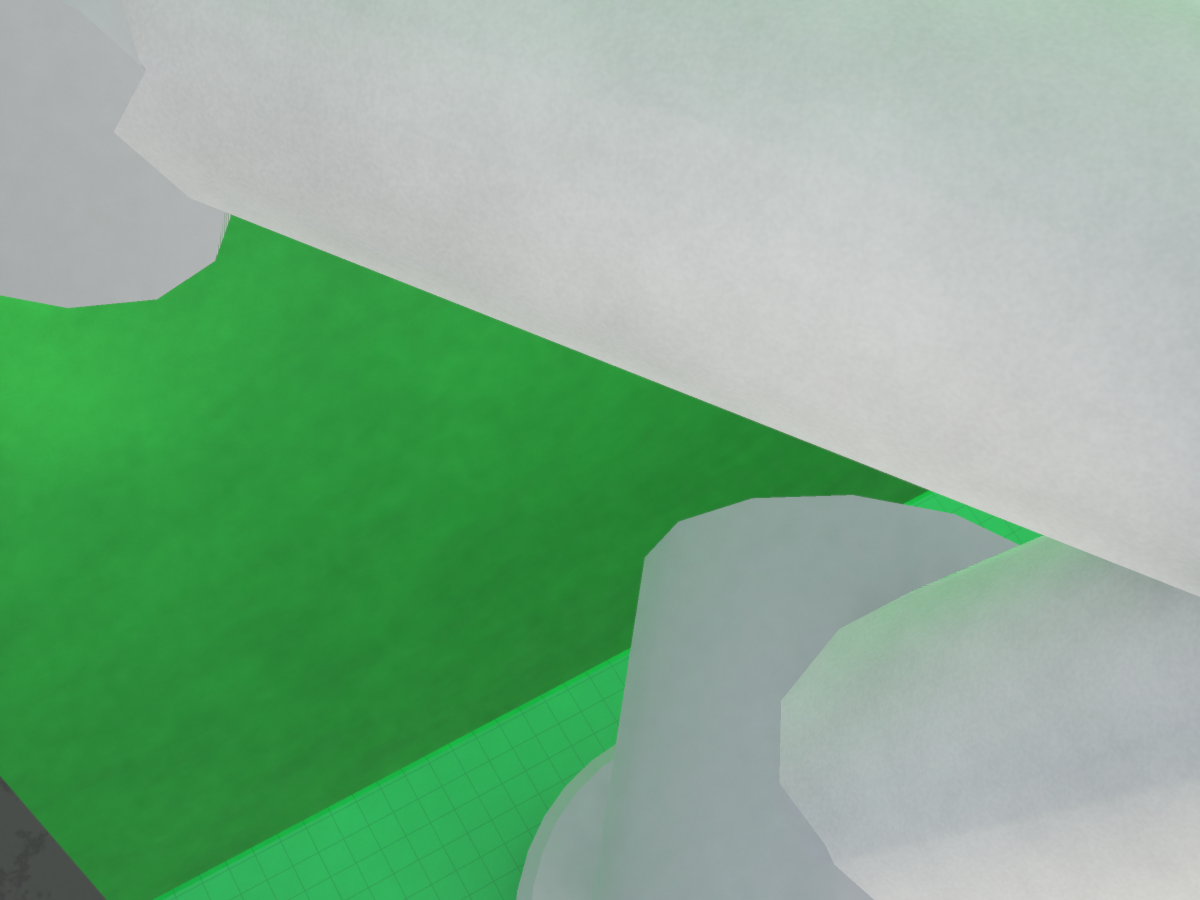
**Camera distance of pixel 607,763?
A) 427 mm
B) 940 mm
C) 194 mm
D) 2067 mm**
A) 427 mm

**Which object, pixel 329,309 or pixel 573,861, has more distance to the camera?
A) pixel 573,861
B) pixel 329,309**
B) pixel 329,309

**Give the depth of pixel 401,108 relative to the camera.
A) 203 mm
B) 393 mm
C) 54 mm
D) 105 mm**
A) 203 mm

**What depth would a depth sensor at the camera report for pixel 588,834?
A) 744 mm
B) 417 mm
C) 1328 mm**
B) 417 mm

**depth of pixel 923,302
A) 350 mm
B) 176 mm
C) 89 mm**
B) 176 mm

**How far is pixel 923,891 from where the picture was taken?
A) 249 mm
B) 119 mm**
A) 249 mm

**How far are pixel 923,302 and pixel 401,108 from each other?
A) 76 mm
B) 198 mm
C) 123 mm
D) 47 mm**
A) 76 mm

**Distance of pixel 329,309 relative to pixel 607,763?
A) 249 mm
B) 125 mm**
A) 249 mm

